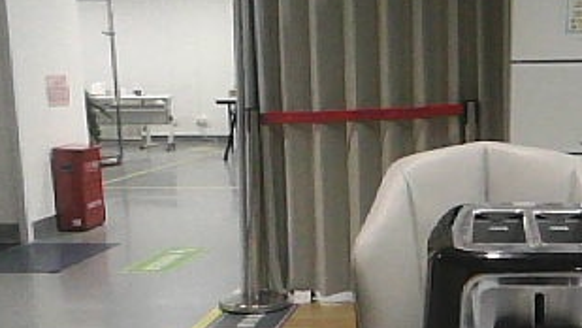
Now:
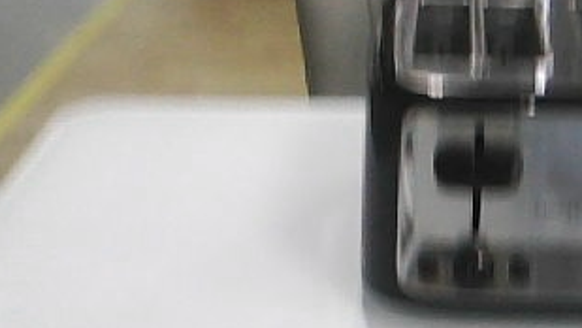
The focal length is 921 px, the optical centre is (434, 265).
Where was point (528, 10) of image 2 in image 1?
[578, 215]
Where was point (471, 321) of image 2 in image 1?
out of view
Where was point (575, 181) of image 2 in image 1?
out of view
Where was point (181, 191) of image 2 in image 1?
out of view
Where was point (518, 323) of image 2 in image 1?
out of view
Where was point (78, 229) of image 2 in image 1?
out of view
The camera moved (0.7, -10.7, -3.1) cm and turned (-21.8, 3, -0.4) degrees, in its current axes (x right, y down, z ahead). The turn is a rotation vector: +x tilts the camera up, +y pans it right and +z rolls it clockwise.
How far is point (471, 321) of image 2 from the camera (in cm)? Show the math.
In image 1: out of view, so can't triangulate
Depth ≈ 64.1 cm
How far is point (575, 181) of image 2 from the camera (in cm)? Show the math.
In image 1: out of view, so can't triangulate
Depth ≈ 58.3 cm
